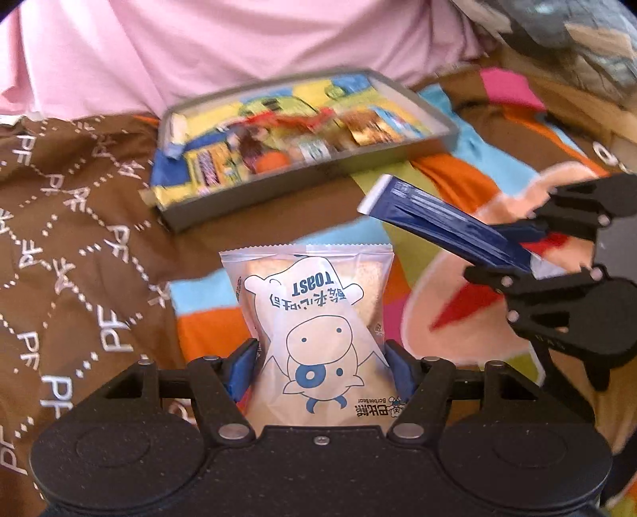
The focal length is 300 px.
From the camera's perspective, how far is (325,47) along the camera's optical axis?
0.394 metres

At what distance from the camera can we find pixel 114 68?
286 mm

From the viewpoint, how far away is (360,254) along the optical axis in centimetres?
16.0

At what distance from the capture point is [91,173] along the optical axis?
0.781 ft

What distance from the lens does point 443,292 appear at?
0.777ft

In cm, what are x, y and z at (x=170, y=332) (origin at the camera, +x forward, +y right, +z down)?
(20.7, -11.7, 4.6)

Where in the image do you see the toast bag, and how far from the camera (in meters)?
(315, 314), 0.136 meters

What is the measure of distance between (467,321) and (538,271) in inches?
2.77

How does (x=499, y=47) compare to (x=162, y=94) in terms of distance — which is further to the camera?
(x=499, y=47)

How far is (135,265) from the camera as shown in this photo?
0.732ft

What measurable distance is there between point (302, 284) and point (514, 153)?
0.331 metres

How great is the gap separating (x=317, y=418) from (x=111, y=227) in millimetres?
241

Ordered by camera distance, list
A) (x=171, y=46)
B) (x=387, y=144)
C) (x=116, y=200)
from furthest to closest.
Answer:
1. (x=171, y=46)
2. (x=387, y=144)
3. (x=116, y=200)

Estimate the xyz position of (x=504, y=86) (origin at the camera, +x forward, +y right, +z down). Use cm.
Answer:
(29.6, 25.6, -26.3)

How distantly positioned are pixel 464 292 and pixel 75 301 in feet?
1.016

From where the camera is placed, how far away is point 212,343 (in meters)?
0.204

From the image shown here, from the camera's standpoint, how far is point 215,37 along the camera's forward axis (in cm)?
33.6

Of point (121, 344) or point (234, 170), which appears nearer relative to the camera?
point (121, 344)
